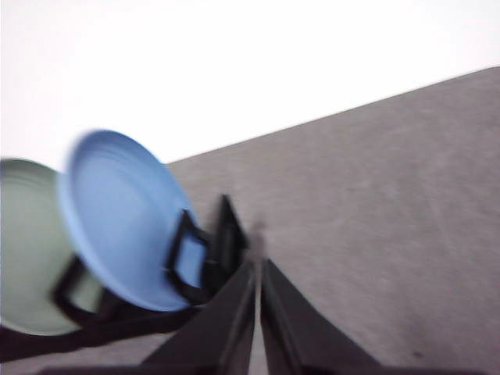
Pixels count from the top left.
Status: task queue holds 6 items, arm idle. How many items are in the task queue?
The task queue holds 6 items.

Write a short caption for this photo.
Plates stand upright in a black rack on a grey surface.

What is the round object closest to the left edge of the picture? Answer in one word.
Plate

What distance along the pointing axis separates the jaws from the blue plate at pixel (x=125, y=226)? Roughly is fine.
218 millimetres

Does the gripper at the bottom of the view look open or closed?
The gripper looks closed or very nearly closed, with its dark fingers close together.

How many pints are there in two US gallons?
There are 16 US pints in two US gallons.

